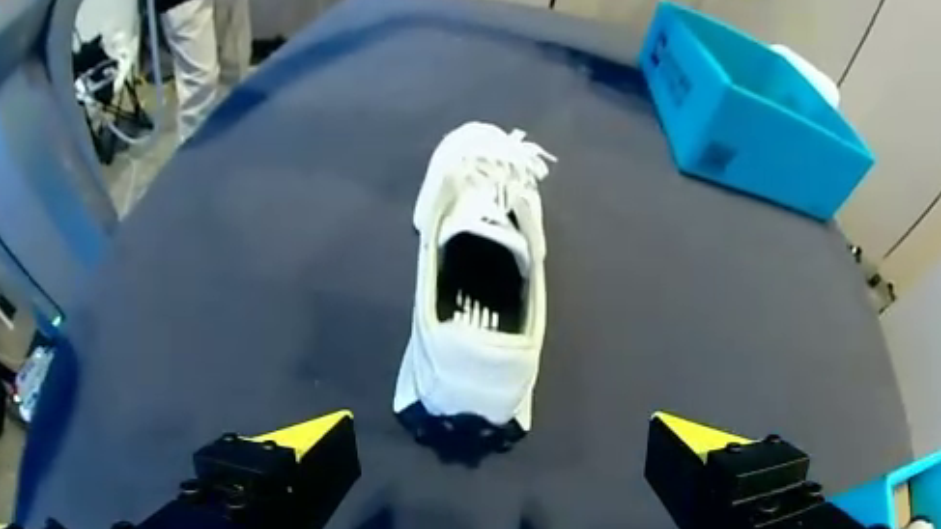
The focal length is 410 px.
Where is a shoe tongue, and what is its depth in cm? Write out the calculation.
Position in the image: (480, 217)
Endpoints: (448, 214), (525, 240)
Size in pixels = sqrt((525 - 448)**2 + (240 - 214)**2) = 81 px
True size ~ 4.8 cm
Depth = focal length * true size / size in pixels = 410 * 4.8 / 81 = 24.3 cm
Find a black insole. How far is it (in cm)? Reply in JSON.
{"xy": [487, 284], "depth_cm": 27.9}
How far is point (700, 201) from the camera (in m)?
0.455
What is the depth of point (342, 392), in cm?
26.2
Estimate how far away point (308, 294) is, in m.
0.302
